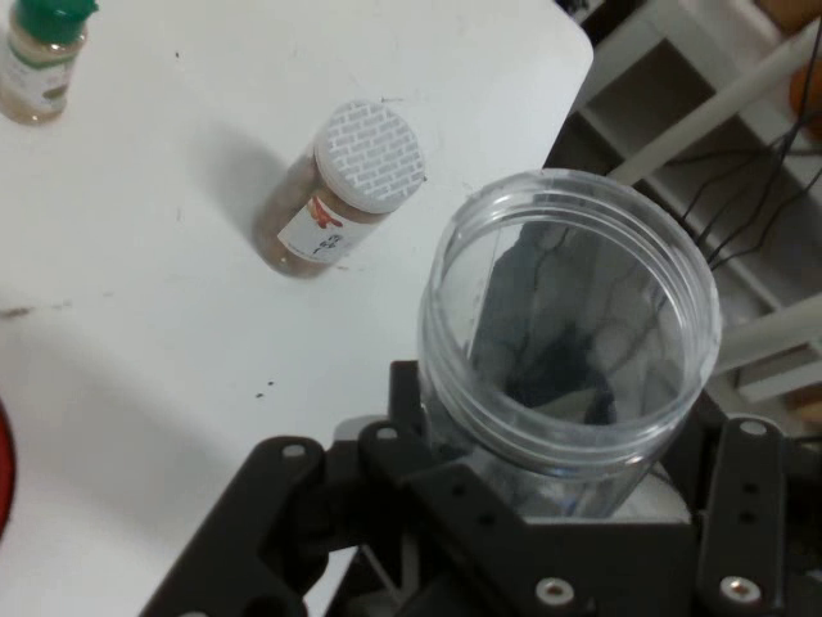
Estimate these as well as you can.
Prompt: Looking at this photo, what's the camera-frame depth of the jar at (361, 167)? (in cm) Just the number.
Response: 43

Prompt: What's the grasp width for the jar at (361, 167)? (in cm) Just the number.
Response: 6

